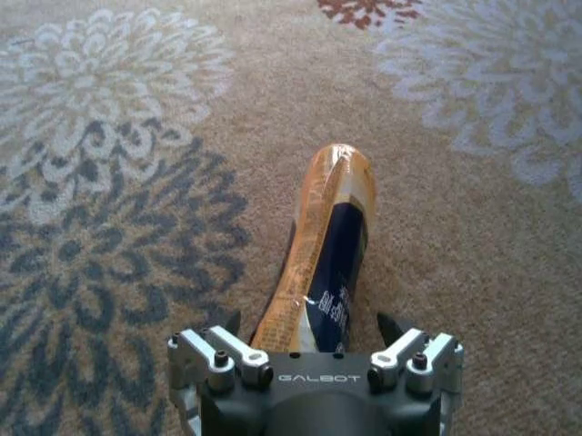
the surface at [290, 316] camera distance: 0.17 m
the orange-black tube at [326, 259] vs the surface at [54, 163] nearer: The orange-black tube at [326, 259]
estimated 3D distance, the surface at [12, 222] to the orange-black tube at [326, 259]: 0.32 m
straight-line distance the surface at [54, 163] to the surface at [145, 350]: 0.24 m
